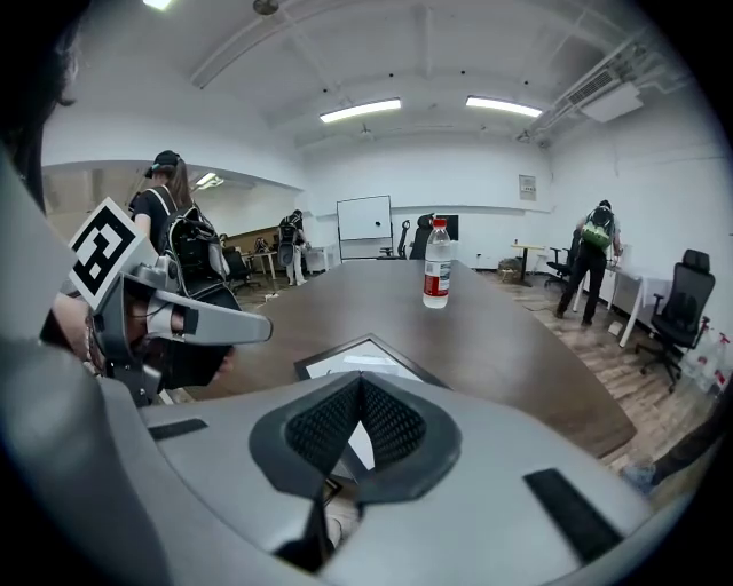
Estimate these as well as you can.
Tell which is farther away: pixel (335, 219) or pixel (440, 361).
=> pixel (335, 219)
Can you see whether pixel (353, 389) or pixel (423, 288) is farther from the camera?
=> pixel (423, 288)
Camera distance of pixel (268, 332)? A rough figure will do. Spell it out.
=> fourteen centimetres
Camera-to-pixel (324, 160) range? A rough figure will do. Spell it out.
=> three hundred forty-three centimetres
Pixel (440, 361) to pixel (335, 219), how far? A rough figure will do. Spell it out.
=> four hundred five centimetres
